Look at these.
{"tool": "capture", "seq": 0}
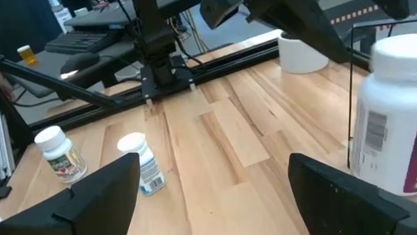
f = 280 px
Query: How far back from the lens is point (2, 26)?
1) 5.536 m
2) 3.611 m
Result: 2
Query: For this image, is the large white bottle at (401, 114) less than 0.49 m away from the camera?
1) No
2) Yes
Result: 2
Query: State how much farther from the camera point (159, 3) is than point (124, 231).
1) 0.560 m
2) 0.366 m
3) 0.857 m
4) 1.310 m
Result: 3
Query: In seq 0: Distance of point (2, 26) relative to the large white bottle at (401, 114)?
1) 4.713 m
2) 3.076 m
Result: 1
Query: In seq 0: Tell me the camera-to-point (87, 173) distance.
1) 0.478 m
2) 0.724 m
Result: 1
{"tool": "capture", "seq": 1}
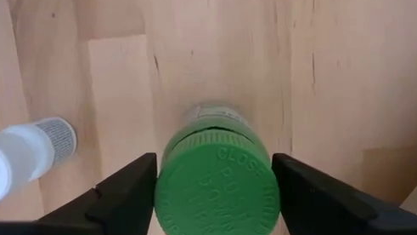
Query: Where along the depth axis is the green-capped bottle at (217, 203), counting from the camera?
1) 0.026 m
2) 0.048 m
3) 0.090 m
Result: 3
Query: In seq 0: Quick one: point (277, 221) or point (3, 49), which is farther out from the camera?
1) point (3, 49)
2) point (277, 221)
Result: 1
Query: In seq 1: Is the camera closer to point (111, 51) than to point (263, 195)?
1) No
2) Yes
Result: 1
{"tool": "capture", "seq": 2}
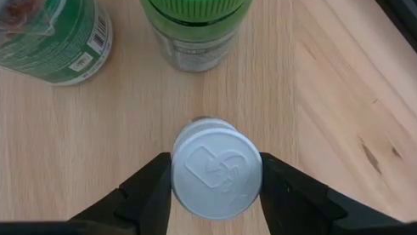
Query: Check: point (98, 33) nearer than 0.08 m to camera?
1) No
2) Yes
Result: 1
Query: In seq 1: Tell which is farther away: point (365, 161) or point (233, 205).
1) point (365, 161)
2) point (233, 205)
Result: 1
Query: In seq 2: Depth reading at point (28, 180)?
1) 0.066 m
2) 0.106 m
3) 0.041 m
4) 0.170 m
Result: 4
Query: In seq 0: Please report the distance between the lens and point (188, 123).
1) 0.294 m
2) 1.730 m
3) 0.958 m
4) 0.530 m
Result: 4
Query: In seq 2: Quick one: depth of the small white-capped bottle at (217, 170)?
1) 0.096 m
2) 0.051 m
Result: 1
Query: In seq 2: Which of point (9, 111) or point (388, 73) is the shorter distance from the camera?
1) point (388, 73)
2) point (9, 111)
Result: 2
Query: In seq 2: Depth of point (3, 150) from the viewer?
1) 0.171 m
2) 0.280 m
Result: 1
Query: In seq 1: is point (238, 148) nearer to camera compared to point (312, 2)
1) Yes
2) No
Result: 1
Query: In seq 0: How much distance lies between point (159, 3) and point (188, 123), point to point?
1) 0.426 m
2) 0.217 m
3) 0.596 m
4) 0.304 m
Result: 3
